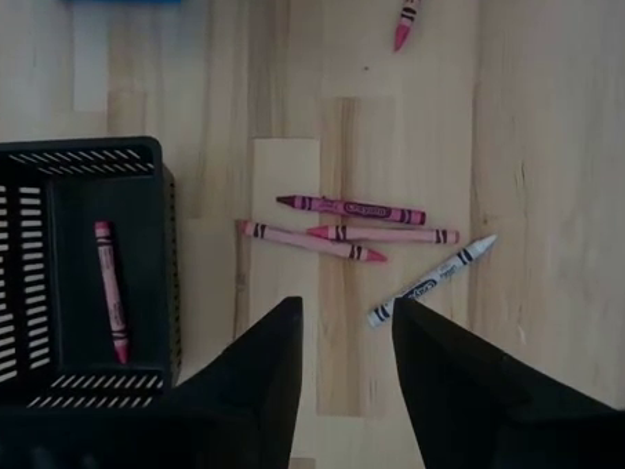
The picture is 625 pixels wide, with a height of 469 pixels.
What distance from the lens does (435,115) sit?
0.893 feet

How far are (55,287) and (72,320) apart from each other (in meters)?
0.02

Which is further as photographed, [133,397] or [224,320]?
[224,320]

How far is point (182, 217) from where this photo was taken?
0.943 ft

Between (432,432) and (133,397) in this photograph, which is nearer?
(432,432)

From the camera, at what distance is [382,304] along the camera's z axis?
27.8 cm

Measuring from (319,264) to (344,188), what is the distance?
5.0cm

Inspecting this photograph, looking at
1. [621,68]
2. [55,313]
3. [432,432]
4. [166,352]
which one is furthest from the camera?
[55,313]

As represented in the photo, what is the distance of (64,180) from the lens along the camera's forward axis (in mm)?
289

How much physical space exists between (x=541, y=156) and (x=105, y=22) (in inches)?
11.24

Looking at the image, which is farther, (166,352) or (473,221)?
(473,221)

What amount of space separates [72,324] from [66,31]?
7.52 inches

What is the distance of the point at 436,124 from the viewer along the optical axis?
0.894ft

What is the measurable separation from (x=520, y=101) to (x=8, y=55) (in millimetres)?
327

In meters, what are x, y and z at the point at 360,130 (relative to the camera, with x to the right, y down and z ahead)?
(0.030, -0.064, 0.276)

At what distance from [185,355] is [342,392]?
0.10 m

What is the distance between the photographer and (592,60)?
0.865ft

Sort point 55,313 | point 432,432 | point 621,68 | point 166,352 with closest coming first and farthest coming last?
1. point 432,432
2. point 166,352
3. point 621,68
4. point 55,313

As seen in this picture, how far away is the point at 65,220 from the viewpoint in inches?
11.47

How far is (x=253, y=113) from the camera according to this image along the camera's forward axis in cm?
28.1

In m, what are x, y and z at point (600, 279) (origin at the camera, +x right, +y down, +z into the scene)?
(0.175, 0.027, 0.268)

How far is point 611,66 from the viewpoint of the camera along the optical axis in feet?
0.86

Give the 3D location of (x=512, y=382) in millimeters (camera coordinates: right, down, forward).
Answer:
(29, 22, 64)
